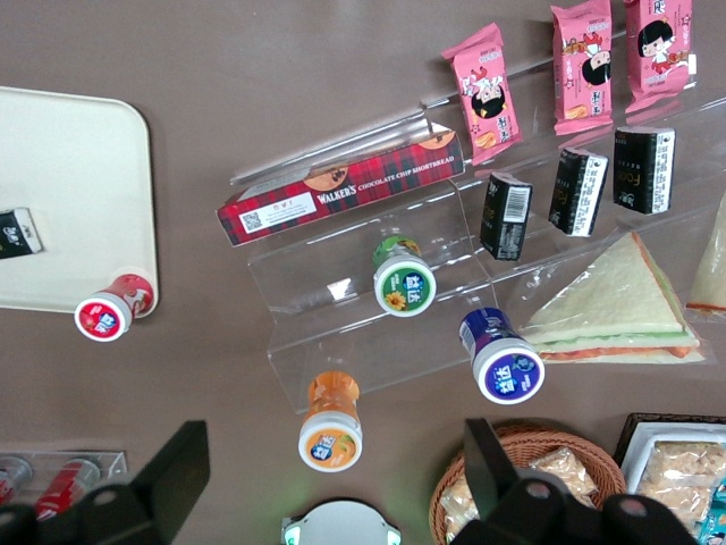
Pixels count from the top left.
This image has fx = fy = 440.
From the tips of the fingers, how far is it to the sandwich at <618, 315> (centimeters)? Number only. 28.6
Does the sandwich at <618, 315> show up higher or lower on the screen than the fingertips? higher
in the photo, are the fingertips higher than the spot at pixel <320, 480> yes
